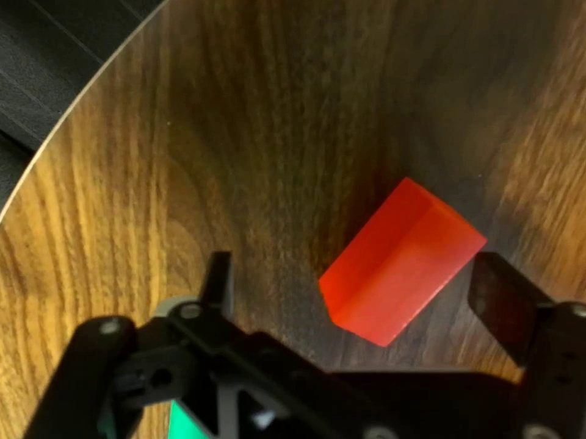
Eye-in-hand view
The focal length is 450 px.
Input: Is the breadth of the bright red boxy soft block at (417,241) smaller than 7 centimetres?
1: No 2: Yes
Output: 2: Yes
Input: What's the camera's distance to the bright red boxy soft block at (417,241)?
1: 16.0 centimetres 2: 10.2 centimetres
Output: 1: 16.0 centimetres
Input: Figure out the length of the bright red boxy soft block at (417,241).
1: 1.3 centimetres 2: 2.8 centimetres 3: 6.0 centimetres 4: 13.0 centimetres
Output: 3: 6.0 centimetres
